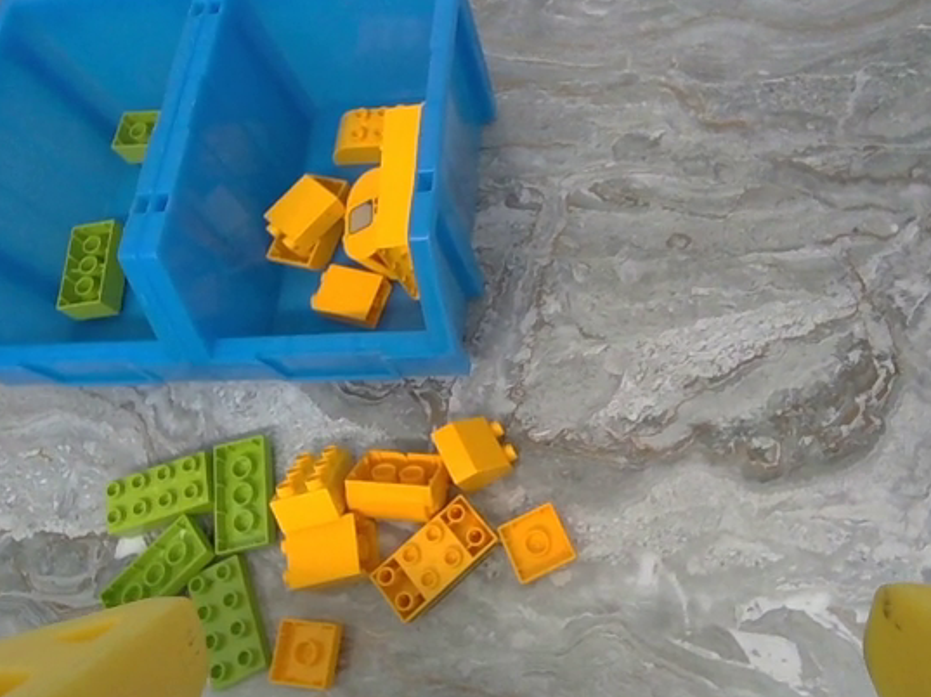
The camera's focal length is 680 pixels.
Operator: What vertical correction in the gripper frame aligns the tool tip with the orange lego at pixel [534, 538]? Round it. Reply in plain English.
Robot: The up/down offset of the orange lego at pixel [534, 538] from the tool axis, in the end effector's frame, is 16 centimeters down.
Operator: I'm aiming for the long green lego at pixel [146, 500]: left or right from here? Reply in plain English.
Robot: Relative to my fingers, the long green lego at pixel [146, 500] is on my left.
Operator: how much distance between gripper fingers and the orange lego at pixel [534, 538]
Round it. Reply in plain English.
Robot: Right now, the orange lego at pixel [534, 538] is 27 centimeters from the gripper tips.
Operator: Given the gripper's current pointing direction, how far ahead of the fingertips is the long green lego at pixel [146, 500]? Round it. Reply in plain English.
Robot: Along the tool axis, the long green lego at pixel [146, 500] sits beyond the tool tip by 25 centimeters.
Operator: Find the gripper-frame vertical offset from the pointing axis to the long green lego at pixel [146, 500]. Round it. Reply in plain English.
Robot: The up/down move of the end effector in its own frame that lines it up with the long green lego at pixel [146, 500] is 16 centimeters down.
